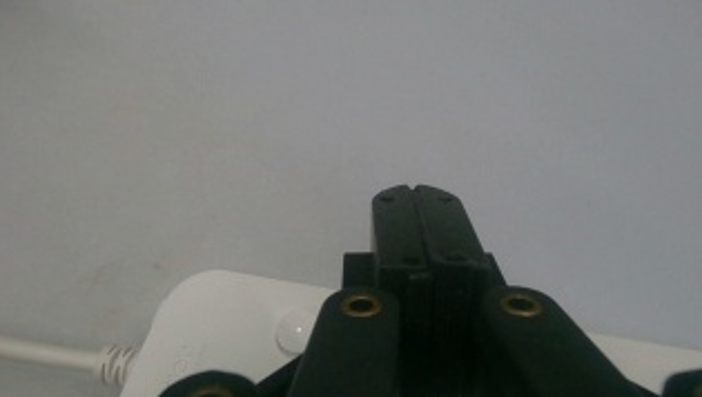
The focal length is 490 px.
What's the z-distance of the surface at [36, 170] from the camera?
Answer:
22.4 centimetres.
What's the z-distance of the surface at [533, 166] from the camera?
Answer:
23.2 centimetres.
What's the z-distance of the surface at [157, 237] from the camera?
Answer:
20.5 centimetres.
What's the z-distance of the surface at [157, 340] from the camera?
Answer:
14.9 centimetres.
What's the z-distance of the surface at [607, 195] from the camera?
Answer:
22.3 centimetres.
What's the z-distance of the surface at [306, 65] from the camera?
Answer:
27.1 centimetres.
